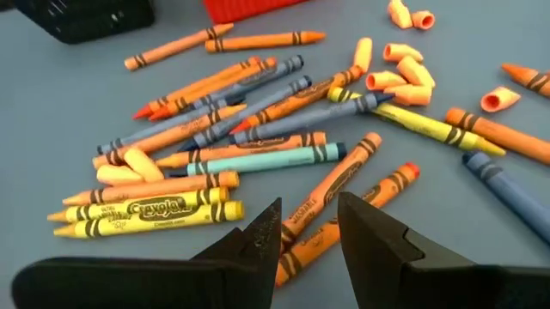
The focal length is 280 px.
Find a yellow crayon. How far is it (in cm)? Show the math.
Location: (159, 219)
Endpoints: (54, 231), (243, 209)
Apparent span = sqrt((243 - 54)^2 + (231 - 209)^2) = 190 px
Actual span ≈ 9.3 cm
Distance = focal length * actual span / apparent span = 280 * 9.3 / 190 = 13.7 cm
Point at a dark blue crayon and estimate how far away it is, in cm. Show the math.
Location: (362, 104)
Endpoints: (230, 141), (392, 95)
Apparent span = sqrt((392 - 230)^2 + (141 - 95)^2) = 168 px
Actual span ≈ 9.2 cm
Distance = focal length * actual span / apparent span = 280 * 9.2 / 168 = 15.3 cm
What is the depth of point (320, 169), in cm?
13.9
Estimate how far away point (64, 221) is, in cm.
13.8
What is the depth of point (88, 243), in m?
0.129
